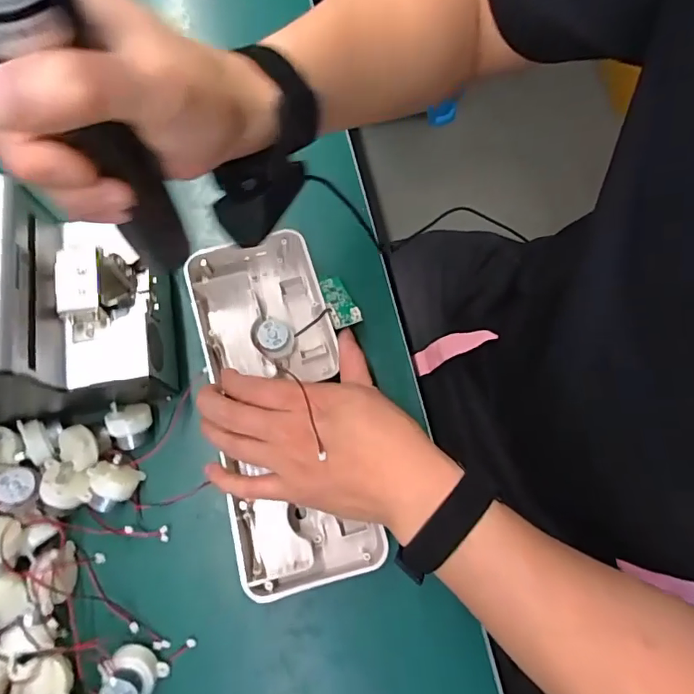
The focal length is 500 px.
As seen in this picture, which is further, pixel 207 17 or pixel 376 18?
pixel 207 17

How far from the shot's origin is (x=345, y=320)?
0.39m

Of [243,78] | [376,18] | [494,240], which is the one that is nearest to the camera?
[243,78]

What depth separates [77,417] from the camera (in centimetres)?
39.4

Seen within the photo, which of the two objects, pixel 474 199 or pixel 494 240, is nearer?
pixel 494 240

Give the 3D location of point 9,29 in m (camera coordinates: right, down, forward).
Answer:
(-0.099, -0.093, 0.137)

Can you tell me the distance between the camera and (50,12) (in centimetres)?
13.8

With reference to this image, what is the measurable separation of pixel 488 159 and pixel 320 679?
0.92 meters

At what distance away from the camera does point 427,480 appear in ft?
1.00

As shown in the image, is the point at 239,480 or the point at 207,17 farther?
the point at 207,17

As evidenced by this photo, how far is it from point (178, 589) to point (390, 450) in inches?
7.62

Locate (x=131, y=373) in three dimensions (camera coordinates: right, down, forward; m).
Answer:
(-0.143, 0.016, 0.333)

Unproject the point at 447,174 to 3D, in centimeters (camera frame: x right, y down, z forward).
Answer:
(21.0, -36.3, 101.7)

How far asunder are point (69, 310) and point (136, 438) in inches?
4.32

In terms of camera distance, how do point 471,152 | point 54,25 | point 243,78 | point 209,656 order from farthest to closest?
point 471,152 > point 209,656 > point 243,78 > point 54,25

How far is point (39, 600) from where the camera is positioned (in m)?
0.34

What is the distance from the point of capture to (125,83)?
156 millimetres

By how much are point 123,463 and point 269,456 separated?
12.5 centimetres

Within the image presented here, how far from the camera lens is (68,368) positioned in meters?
0.33

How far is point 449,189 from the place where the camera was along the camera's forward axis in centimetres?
102.7

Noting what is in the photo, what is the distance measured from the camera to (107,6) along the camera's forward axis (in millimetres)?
170

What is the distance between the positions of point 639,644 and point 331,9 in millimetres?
372
